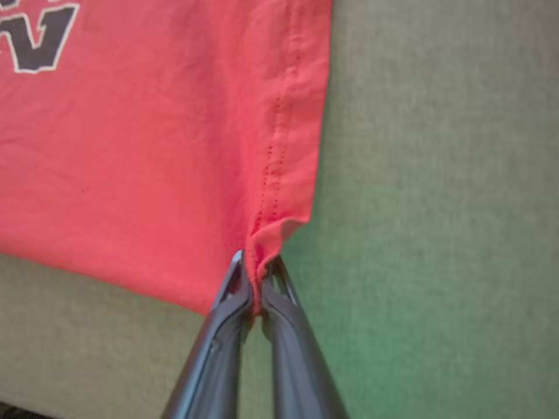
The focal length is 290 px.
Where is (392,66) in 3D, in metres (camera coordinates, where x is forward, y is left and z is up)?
(0.136, -0.049, 0.063)

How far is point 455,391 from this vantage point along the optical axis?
114 millimetres

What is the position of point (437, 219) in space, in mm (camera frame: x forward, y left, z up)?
(124, -65, -4)

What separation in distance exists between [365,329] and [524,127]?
0.103 metres

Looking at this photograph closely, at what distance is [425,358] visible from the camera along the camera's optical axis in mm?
118

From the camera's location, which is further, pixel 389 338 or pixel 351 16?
pixel 351 16

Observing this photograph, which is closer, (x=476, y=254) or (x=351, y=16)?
(x=476, y=254)

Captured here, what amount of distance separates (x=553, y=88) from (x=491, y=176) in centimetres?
4.2

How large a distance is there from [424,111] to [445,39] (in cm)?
3.3

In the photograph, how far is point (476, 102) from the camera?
0.126 m

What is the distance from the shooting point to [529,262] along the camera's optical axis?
115 millimetres

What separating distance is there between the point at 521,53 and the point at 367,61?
0.060 meters

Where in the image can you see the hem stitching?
(274,145)

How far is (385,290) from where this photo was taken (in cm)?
12.4

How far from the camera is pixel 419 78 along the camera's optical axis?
13.2 centimetres

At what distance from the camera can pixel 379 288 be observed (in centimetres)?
12.5

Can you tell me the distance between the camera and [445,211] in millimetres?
124
